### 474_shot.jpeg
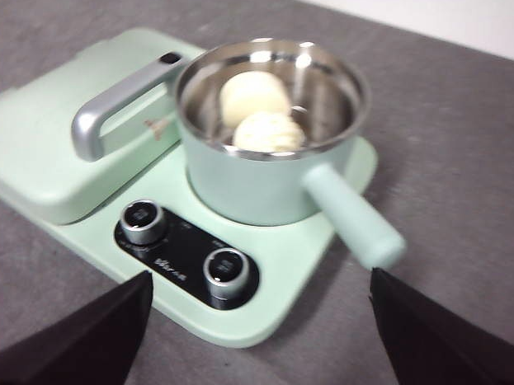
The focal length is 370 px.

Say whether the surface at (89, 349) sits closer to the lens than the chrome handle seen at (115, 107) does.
Yes.

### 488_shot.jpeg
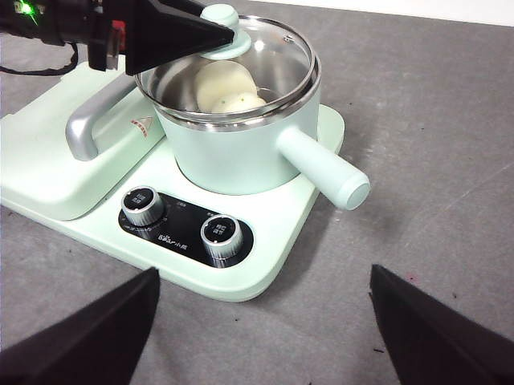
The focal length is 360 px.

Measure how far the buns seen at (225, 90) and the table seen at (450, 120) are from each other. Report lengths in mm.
306

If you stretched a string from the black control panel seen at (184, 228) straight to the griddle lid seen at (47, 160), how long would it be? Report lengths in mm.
155

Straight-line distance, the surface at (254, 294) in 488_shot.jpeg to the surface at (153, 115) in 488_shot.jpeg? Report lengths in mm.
223

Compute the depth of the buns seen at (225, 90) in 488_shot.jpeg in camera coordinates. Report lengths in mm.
357

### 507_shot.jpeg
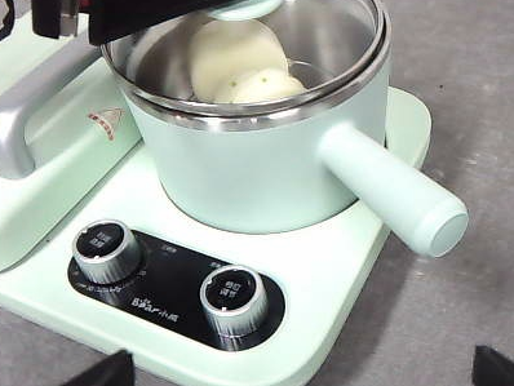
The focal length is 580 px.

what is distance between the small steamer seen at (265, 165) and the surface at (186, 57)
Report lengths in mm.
115

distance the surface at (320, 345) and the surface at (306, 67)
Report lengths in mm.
191

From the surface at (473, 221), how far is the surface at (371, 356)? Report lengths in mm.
130

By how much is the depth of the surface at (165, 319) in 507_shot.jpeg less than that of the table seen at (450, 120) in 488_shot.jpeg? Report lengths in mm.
164

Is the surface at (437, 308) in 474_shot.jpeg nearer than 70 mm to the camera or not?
No.

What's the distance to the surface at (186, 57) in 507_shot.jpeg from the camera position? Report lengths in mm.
383

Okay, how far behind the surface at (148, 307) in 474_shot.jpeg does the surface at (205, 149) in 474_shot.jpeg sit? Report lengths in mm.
153

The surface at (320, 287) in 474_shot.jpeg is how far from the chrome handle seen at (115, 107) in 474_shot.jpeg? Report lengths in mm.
241

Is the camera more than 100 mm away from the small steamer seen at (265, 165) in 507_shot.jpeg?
Yes.

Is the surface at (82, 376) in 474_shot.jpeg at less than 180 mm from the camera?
Yes.

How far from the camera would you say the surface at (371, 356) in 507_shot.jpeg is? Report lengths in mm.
340

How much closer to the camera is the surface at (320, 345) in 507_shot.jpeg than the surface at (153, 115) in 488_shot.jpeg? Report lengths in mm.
103

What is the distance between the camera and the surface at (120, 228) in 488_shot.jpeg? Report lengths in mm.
331

